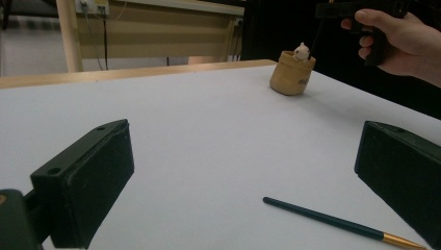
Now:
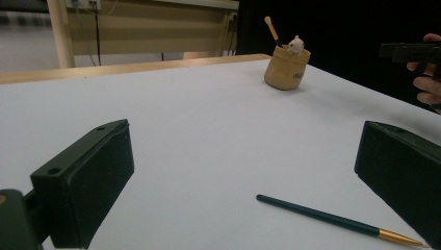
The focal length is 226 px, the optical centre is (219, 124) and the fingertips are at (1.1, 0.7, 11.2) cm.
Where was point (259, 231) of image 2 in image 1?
[265, 232]
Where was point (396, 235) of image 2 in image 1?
[400, 240]
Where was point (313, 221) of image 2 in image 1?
[319, 224]
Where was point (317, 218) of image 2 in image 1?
[322, 221]
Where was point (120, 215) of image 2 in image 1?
[120, 215]
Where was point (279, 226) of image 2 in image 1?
[284, 228]
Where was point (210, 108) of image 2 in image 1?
[217, 113]
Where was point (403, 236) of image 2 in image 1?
[406, 241]
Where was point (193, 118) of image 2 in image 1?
[200, 121]
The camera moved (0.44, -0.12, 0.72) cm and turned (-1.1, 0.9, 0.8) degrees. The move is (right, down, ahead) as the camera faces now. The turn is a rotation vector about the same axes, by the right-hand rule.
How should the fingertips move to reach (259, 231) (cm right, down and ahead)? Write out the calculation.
Match in image 1: (265, 232)
Lens distortion: small
Corrected for the turn = (265, 232) rotated by (1.1, -0.9, -0.8) degrees = (262, 226)
Parallax in y = 226 - 231 = -5 px, too small to triangulate
Depth ≈ 18.3 cm
Right of the camera = (x - centre x) × depth / focal length = (259 - 219) × 18.3 / 226 = 3.2 cm
Down from the camera = (y - centre y) × depth / focal length = (231 - 124) × 18.3 / 226 = 8.7 cm
From the fingertips = (right, down, depth) - fingertips = (3.2, 8.7, 18.3) - (1.1, 0.7, 11.2) = (2.1, 8.0, 7.1) cm
Between the fingers? no
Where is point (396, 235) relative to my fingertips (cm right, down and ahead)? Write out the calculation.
Match in image 1: (400, 240)
Lens distortion: small
Corrected for the turn = (400, 240) rotated by (1.1, -0.9, -0.8) degrees = (394, 231)
Parallax in y = 231 - 235 = -4 px, too small to triangulate
Depth ≈ 19.4 cm
Right of the camera ≈ 15.4 cm
Down from the camera ≈ 9.7 cm
From the fingertips = (right, down, depth) - fingertips = (15.4, 9.7, 19.4) - (1.1, 0.7, 11.2) = (14.3, 9.0, 8.2) cm
Between the fingers? no
